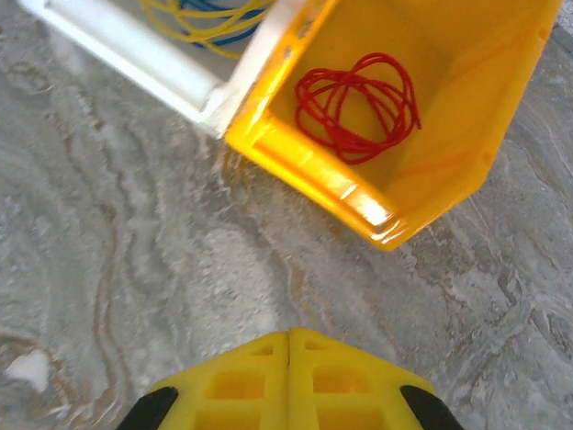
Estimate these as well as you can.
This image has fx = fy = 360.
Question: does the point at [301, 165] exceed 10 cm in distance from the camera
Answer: yes

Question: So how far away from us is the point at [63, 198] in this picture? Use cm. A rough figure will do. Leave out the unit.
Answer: 20

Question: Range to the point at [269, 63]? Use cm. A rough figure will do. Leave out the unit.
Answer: 17

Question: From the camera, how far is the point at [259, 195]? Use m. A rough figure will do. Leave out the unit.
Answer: 0.23

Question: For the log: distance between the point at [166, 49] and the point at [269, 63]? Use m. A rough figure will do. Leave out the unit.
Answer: 0.05

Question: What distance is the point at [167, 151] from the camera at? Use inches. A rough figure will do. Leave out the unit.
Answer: 9

